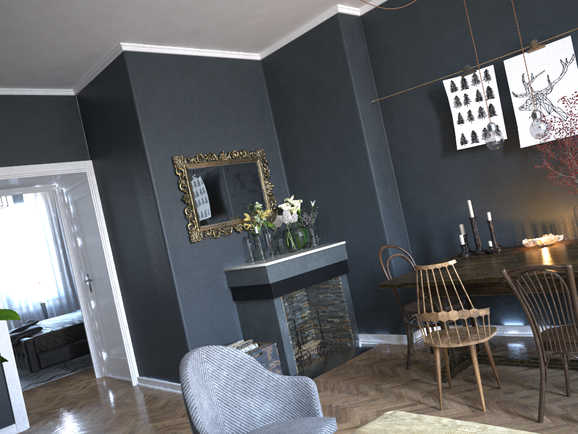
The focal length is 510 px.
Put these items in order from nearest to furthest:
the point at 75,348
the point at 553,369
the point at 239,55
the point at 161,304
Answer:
the point at 553,369 → the point at 161,304 → the point at 239,55 → the point at 75,348

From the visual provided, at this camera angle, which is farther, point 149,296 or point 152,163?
point 149,296

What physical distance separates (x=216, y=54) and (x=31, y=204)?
5.72 meters

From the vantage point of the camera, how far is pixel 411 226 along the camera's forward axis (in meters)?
4.63

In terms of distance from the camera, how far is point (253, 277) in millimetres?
4335

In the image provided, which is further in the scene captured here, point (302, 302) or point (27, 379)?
point (27, 379)

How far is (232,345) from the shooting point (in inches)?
168

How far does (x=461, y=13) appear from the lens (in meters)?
4.02

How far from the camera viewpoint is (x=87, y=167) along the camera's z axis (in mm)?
5067

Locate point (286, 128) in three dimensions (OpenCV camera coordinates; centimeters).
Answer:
(-3, -89, 519)

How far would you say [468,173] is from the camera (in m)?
4.17

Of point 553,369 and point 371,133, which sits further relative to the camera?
point 371,133

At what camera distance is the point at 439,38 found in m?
4.18

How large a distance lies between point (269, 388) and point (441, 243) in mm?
2643

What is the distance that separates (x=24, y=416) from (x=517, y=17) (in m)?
5.06

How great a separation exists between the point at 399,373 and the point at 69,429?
2669mm

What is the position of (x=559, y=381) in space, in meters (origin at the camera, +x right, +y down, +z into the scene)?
(1.59, 0.97, 3.02)

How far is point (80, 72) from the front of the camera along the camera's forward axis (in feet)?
15.5

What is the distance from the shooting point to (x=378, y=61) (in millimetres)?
4632

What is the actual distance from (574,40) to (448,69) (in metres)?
0.93

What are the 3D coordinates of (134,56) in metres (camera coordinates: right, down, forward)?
(-1.31, -1.36, 4.37)

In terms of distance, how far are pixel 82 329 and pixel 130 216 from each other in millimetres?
2700

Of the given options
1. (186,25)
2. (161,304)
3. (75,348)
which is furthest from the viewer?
(75,348)
